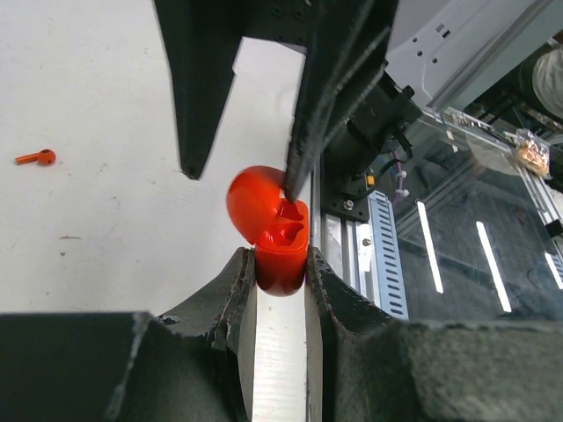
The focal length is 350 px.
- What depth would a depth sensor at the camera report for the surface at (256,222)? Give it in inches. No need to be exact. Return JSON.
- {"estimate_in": 5}
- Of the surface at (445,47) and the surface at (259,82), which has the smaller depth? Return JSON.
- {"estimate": "surface at (445,47)"}
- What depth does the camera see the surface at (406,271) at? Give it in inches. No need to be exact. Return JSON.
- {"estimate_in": 18}
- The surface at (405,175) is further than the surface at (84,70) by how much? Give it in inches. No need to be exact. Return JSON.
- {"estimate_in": 5}
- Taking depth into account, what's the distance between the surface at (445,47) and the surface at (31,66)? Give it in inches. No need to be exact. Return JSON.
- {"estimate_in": 18}
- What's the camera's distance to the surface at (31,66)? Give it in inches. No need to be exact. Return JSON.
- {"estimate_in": 15}
